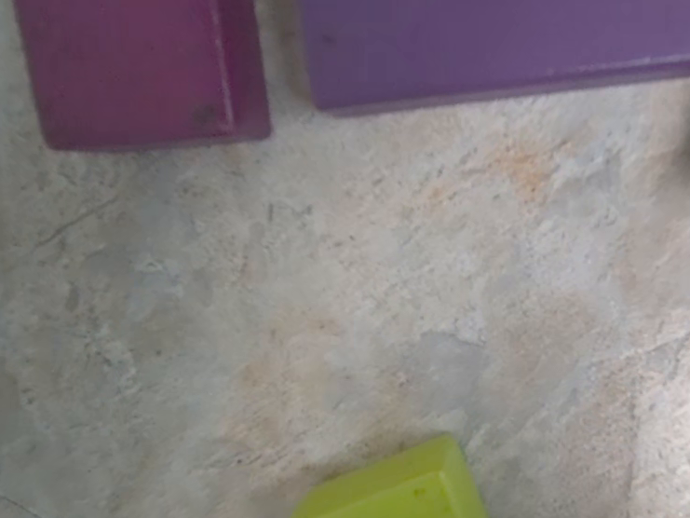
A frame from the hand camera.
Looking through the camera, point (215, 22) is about 96 mm away.
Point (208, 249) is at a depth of 114 mm.
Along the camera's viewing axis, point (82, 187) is 118 mm out.
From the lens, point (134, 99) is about 99 mm away.
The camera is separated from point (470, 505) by 98 mm.
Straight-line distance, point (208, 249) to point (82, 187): 22 mm.
